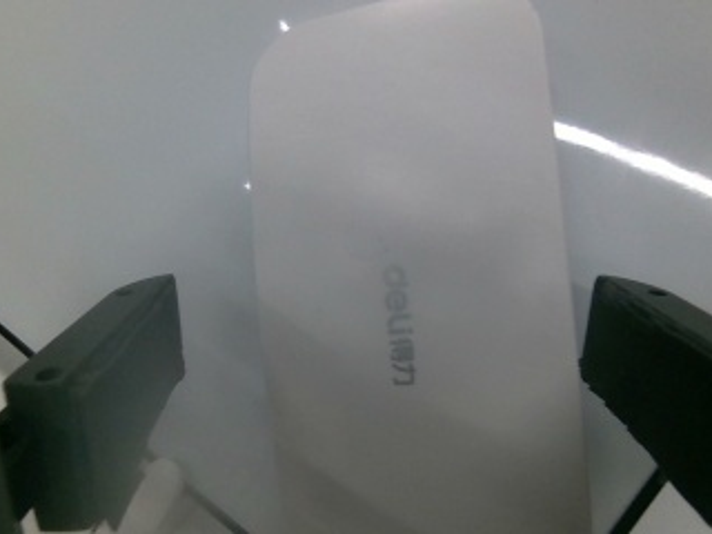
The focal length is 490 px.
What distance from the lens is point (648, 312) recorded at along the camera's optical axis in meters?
0.078

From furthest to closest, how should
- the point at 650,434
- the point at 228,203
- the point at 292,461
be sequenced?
the point at 228,203 → the point at 292,461 → the point at 650,434

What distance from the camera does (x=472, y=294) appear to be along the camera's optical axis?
91 millimetres

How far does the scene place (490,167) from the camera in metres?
0.104

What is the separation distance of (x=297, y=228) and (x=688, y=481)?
77mm

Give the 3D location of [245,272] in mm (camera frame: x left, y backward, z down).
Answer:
(31, -135, 2)

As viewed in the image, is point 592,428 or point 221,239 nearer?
point 592,428

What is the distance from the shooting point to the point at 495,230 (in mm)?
92

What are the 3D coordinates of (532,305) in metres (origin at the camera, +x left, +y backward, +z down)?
(-0.034, -0.094, 0.007)

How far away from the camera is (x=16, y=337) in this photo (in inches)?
6.25

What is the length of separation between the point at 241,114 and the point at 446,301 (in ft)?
0.275

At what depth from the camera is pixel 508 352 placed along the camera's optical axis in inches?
4.11

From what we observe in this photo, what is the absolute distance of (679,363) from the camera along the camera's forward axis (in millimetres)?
72

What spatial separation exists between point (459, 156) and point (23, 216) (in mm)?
144

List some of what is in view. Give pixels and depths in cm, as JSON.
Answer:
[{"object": "white eraser", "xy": [414, 279], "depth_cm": 9.3}]

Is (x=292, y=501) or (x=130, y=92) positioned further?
(x=130, y=92)

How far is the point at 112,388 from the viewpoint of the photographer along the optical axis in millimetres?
67

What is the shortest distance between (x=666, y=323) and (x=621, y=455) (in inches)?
1.93
